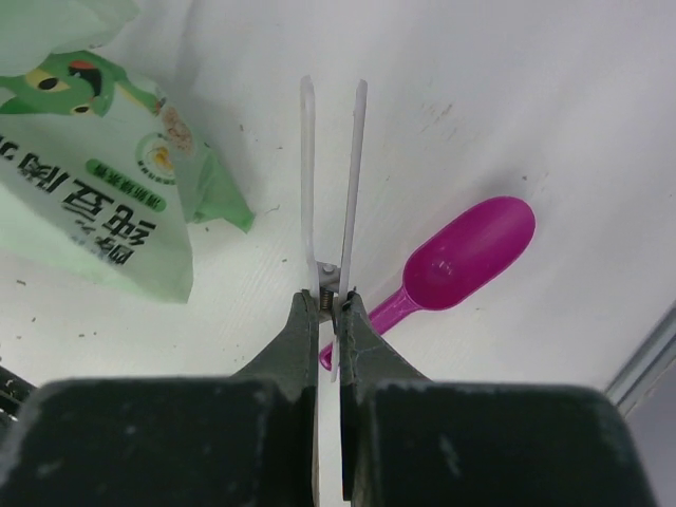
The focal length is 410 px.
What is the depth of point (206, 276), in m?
0.41
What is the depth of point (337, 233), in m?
0.40
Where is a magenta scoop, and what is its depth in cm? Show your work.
Pixel: (487, 238)
Edge pixels: (430, 239), (470, 293)
Size in the image = √((470 − 430)² + (293 − 239)²) = 67 px
Physical size ≈ 5.8 cm
Distance from the camera = focal length × physical size ÷ size in the image = 410 × 5.8 ÷ 67 = 35.5 cm
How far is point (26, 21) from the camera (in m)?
0.26
